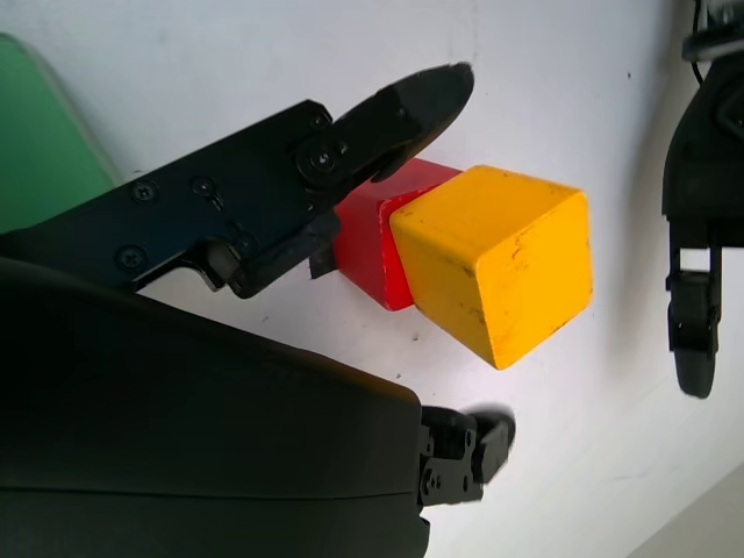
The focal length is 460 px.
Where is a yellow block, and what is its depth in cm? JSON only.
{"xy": [494, 250], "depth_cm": 12.8}
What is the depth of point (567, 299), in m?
0.153
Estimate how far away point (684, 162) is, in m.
0.249
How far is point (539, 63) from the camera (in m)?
0.231
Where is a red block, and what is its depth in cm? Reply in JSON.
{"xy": [367, 258], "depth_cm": 18.2}
